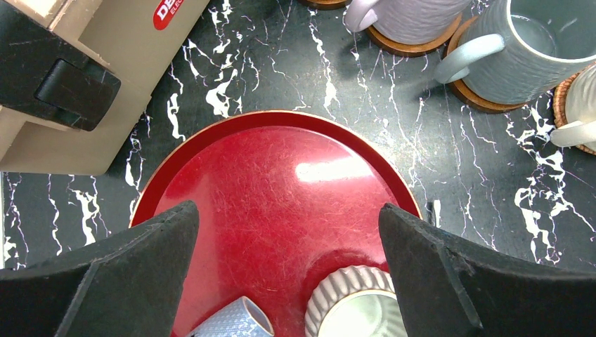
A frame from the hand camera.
viewer distance to the spot at pixel (396, 130) - 33.0 cm.
the spot at pixel (225, 111) observed depth - 34.1 cm.
the spot at pixel (225, 178) distance to camera - 33.0 cm.
more remote of the spot at pixel (247, 296) and the spot at pixel (54, 41) - The spot at pixel (247, 296).
estimated depth of the spot at pixel (99, 261) - 7.5 cm.
real distance the spot at pixel (225, 111) to the spot at pixel (225, 178) - 7.6 cm.
the spot at pixel (463, 202) depth (from camera) - 31.9 cm.
